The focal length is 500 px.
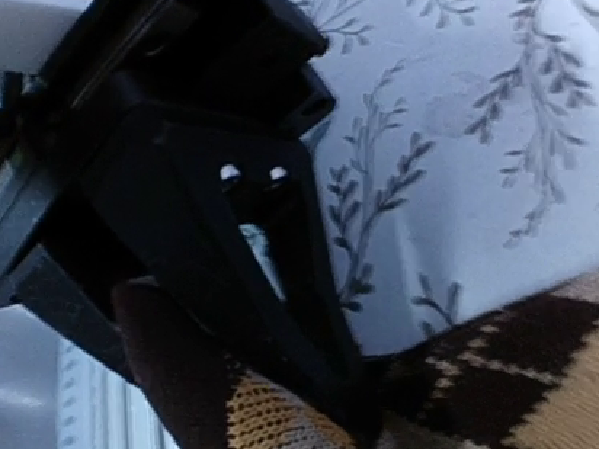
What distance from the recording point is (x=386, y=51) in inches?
6.42

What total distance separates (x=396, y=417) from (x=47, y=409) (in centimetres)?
25.5

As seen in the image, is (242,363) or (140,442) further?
(140,442)

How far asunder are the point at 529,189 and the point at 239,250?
0.070 m

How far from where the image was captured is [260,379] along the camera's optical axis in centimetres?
8.4

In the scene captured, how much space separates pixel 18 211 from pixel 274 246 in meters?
0.062

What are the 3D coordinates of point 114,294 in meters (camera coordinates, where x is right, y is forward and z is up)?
(-0.037, 0.093, -0.013)

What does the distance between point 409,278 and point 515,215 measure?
0.032m

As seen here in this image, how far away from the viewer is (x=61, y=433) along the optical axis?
24.3cm

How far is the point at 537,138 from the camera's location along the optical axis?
112 mm

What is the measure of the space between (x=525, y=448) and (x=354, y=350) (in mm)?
46

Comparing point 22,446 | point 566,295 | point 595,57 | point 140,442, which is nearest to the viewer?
point 566,295

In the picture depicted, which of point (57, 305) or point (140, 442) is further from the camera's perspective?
point (140, 442)

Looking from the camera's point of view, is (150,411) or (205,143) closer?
(205,143)

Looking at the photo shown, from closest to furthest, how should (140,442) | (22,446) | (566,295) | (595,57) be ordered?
1. (566,295)
2. (595,57)
3. (140,442)
4. (22,446)

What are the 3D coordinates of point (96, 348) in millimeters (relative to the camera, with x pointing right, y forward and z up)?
(-44, 98, -26)

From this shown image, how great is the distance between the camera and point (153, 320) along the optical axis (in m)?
0.088

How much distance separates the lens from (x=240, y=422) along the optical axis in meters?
0.078

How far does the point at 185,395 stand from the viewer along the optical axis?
0.268ft

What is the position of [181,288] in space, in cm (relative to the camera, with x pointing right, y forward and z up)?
(-2.1, 8.7, -1.1)

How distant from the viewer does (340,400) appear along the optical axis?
9.5cm

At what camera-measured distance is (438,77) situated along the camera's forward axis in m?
0.142

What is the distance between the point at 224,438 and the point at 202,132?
0.053 metres
